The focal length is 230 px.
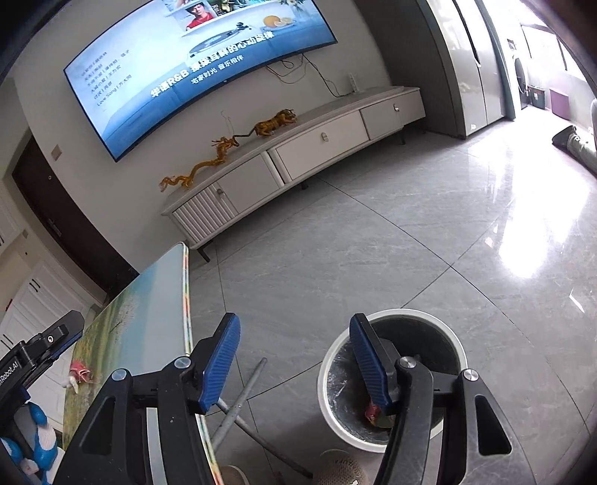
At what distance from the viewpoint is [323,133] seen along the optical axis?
1116 mm

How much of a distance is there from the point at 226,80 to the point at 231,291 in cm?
114.1

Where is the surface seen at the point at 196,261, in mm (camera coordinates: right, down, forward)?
(-616, 12, 1348)

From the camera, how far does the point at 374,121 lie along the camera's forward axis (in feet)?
3.78

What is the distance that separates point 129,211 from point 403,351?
159.4 centimetres

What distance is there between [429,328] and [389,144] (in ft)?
4.77

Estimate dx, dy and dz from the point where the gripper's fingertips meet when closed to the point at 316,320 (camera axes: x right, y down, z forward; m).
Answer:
(0.069, 0.163, 0.613)

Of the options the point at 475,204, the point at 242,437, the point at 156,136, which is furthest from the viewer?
the point at 156,136

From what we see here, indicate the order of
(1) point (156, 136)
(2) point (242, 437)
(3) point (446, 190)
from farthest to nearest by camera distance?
(1) point (156, 136)
(3) point (446, 190)
(2) point (242, 437)

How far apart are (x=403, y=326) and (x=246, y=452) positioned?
57.6cm

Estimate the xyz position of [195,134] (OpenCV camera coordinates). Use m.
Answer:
(-0.576, -0.728, 1.101)

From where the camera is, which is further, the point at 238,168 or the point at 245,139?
the point at 245,139

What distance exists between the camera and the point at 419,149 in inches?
47.64

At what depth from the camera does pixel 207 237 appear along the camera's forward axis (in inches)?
47.59

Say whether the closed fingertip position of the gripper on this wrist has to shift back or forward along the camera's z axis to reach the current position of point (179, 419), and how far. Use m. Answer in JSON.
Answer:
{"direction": "back", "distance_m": 0.080}

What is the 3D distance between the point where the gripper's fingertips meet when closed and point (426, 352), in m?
0.38

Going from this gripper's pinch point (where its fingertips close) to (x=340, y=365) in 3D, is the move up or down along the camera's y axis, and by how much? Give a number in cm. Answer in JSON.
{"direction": "down", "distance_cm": 15.6}

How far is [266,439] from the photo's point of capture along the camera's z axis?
0.51 metres

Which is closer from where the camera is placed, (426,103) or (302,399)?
(302,399)

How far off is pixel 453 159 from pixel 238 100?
1.30 m

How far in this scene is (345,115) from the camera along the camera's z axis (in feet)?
3.56

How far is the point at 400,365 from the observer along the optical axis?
7.2 cm

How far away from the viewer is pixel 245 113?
114.7cm

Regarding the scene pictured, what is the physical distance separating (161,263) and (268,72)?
1296 millimetres

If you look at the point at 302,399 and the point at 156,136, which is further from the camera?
the point at 156,136

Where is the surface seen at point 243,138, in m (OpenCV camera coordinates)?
(-0.300, -0.712, 1.194)

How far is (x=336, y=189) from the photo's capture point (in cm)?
123.2
